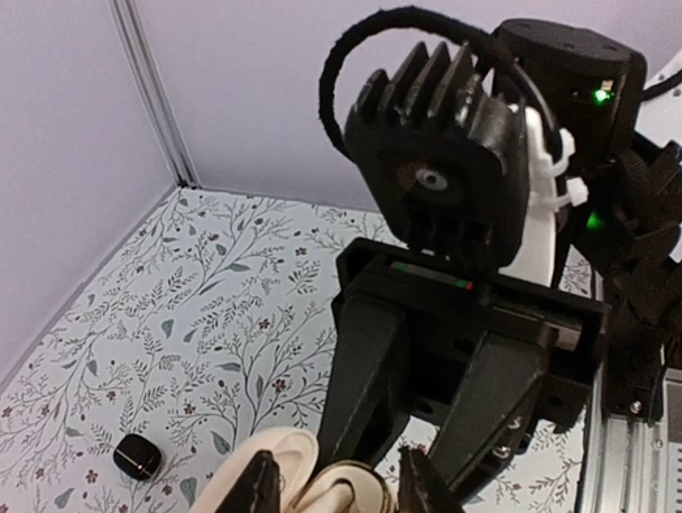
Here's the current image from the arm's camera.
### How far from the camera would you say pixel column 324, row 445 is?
It's roughly 118 mm from the lens.

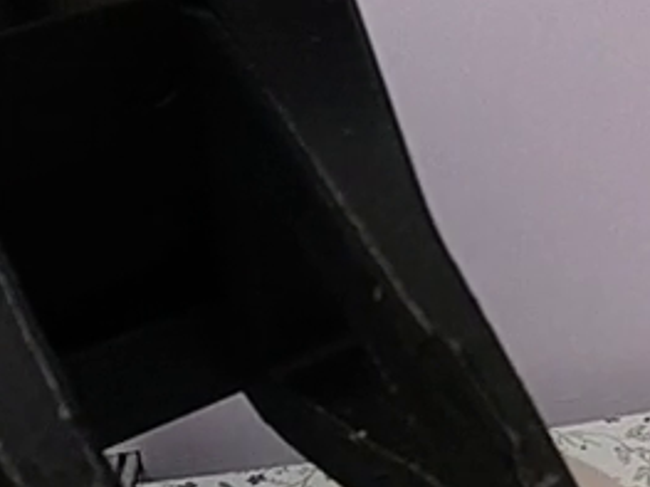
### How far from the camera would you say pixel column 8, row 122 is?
It's roughly 101 mm from the lens.

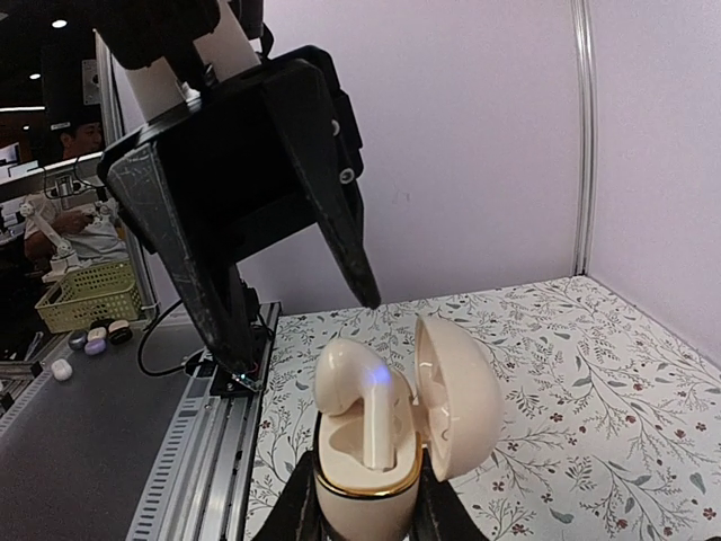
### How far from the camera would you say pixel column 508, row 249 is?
It's roughly 837 mm from the lens.

